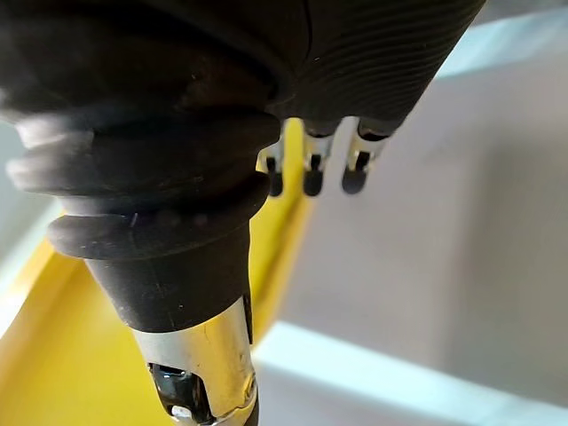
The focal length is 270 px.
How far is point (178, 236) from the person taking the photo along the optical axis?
0.192ft

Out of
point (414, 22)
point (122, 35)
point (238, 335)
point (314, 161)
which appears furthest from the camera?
point (314, 161)

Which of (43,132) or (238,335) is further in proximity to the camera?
(238,335)

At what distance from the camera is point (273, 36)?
0.168 ft

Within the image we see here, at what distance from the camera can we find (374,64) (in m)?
0.071

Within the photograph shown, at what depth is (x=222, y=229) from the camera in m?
0.066

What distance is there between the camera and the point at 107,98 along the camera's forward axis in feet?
0.143

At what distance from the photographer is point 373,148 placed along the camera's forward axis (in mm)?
150

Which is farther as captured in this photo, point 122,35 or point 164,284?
point 164,284

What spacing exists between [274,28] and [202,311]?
70mm

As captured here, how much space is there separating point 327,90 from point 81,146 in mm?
66

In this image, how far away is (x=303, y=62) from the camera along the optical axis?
6.6 cm

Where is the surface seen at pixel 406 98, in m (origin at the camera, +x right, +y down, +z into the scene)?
(0.042, -0.040, 0.086)

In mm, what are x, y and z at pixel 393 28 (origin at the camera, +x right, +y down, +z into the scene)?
(27, -45, 61)

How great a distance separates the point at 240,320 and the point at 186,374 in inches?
0.88

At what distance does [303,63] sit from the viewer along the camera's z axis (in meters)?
0.067

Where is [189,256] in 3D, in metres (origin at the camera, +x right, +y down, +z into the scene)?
(-0.022, 0.008, 0.066)

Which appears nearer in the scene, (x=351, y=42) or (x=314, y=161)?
(x=351, y=42)

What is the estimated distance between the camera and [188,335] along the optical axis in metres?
0.077

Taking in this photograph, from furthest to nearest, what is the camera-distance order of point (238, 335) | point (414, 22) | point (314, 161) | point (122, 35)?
point (314, 161) → point (238, 335) → point (414, 22) → point (122, 35)

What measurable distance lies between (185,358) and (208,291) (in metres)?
0.024

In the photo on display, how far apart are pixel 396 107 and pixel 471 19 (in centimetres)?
2.9
